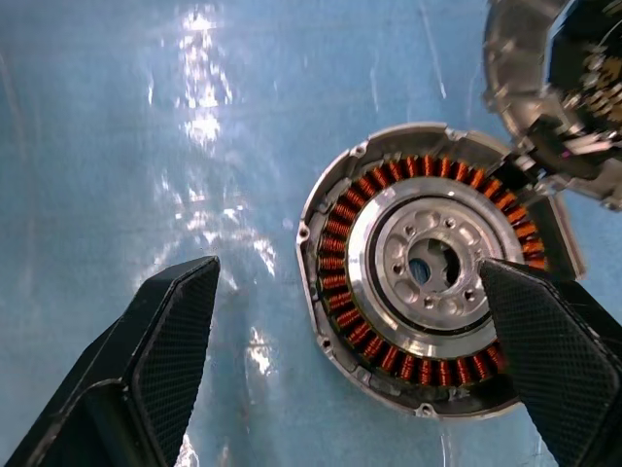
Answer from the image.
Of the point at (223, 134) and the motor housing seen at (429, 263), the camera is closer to the motor housing seen at (429, 263).
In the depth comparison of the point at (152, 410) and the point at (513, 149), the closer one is the point at (152, 410).
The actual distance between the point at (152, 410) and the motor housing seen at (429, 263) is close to 9.8 centimetres.
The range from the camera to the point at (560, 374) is 7.0 centimetres.
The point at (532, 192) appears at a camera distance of 13.2 centimetres.
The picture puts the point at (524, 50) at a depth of 11.4 centimetres.
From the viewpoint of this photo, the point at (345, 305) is 12.9 centimetres away.
